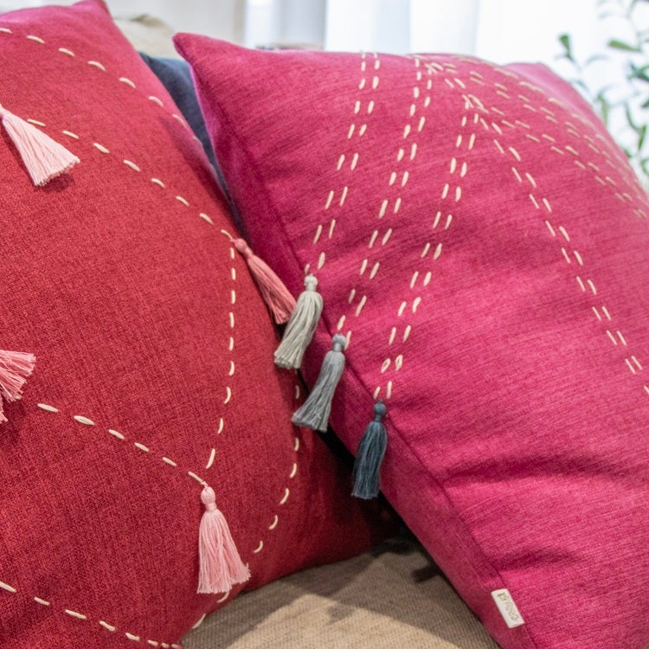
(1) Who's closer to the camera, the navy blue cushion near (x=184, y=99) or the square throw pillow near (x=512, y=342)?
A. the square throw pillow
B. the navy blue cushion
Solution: A
